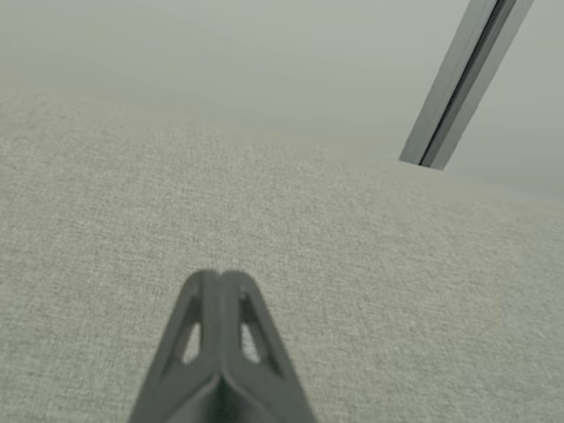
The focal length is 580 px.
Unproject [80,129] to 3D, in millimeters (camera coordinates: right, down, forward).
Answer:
(-126, -52, 356)

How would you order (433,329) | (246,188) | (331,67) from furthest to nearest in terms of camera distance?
(331,67) > (246,188) > (433,329)

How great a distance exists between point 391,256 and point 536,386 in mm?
93

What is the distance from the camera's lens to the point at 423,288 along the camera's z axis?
0.951 feet

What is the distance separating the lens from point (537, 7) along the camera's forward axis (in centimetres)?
67.4

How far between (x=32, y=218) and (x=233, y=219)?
0.327ft

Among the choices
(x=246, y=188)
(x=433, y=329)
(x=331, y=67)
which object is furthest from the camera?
(x=331, y=67)

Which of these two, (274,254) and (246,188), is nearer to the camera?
(274,254)

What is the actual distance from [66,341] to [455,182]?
1.067ft

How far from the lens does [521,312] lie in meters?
0.295

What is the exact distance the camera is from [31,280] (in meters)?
0.225

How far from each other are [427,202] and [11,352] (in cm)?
27.7

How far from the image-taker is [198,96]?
712mm

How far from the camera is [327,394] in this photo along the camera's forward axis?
21.5cm

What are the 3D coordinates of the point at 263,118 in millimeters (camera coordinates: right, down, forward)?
(-23, -116, 725)

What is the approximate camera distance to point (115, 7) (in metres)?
0.654

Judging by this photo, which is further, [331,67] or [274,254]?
[331,67]

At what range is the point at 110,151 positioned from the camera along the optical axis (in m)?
0.336

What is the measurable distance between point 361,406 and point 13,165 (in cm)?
21.2

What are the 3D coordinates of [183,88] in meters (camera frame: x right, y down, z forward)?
(-0.120, -0.152, 0.707)

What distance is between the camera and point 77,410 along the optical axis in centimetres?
18.2

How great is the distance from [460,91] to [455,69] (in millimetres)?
33
